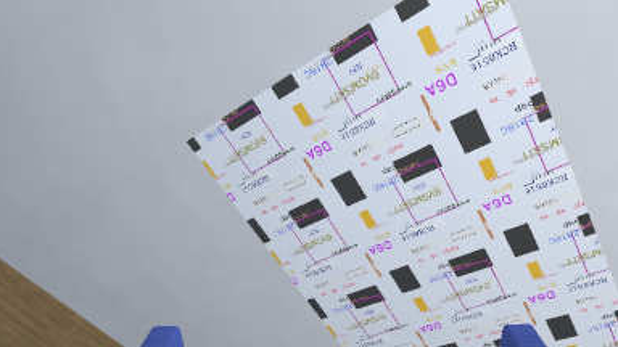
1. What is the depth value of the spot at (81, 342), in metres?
1.966 metres
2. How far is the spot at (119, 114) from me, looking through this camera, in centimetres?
28.7 centimetres
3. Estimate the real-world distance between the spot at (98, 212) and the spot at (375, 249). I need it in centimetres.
22.7 centimetres
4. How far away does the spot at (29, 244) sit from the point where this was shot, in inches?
14.5 inches
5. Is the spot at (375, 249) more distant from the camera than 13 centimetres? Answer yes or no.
Yes
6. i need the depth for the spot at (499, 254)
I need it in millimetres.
259 millimetres
